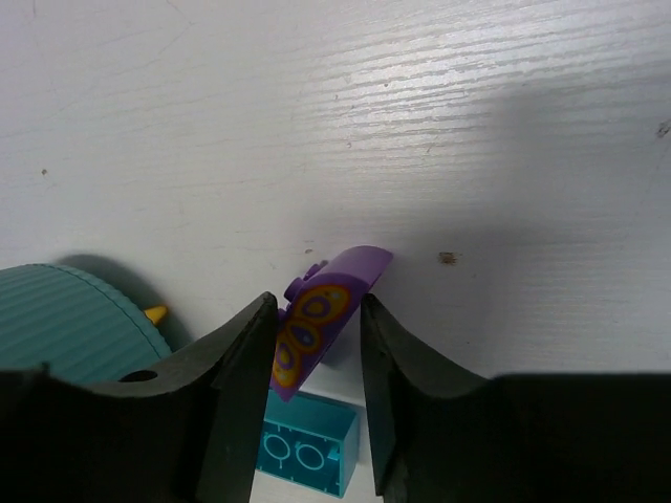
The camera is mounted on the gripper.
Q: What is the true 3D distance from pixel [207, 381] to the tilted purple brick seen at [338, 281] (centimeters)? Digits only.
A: 6.9
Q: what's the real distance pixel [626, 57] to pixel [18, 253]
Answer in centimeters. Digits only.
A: 30.5
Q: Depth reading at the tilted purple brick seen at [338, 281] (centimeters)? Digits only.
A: 13.7
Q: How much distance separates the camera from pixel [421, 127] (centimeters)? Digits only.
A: 14.1
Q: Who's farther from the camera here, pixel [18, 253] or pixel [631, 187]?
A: pixel [18, 253]
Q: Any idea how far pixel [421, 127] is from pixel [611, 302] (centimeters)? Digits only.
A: 8.7
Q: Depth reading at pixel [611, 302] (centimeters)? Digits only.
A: 13.6
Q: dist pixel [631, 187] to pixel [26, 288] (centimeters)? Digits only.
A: 22.9
